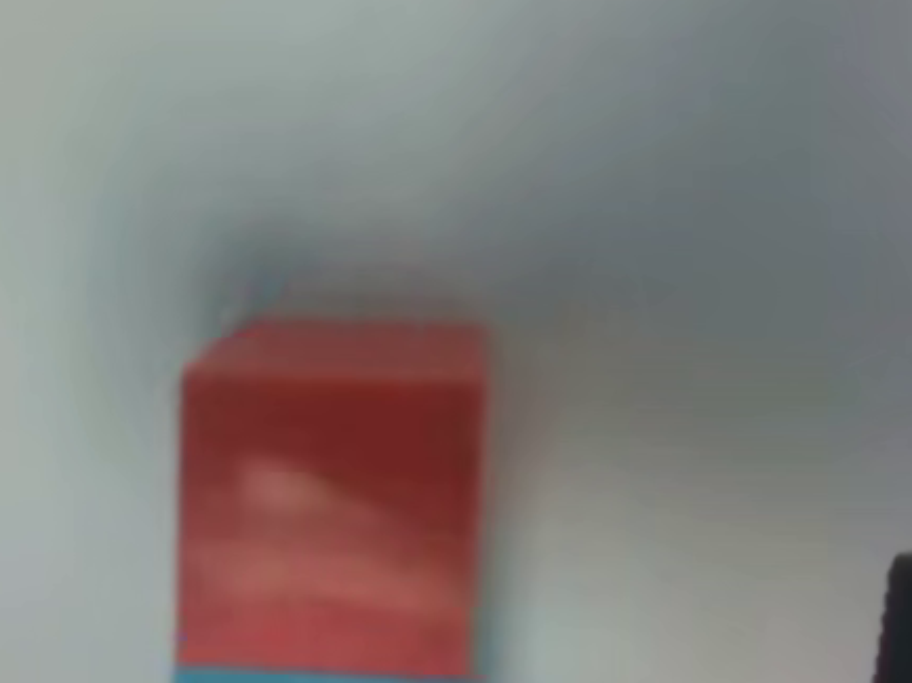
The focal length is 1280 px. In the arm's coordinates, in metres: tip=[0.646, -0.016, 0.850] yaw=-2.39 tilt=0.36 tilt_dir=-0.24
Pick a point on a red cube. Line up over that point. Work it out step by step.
Red cube: pixel (365, 420)
Spot straight below the gripper: (399, 445)
Offset right in the image ≈ 0.000 m
Offset up in the image ≈ 0.013 m
Image right, in the arm's axes = (cos(yaw), sin(yaw)) = (cos(-2.39), sin(-2.39)) = (-0.731, -0.683)
Image up, in the arm's axes = (-sin(yaw), cos(yaw)) = (0.683, -0.731)
Move = offset right × image right + offset up × image up = 0.000 × (-0.731, -0.683) + 0.013 × (0.683, -0.731) = (0.009, -0.010) m
Goal = tip + move = (0.646, -0.016) + (0.009, -0.010) = (0.655, -0.026) m
Distance to move = √(0.009² + (-0.010)²) = 0.013 m
Already lined up (within 0.02 m)? 0.013 < 0.02, so yes
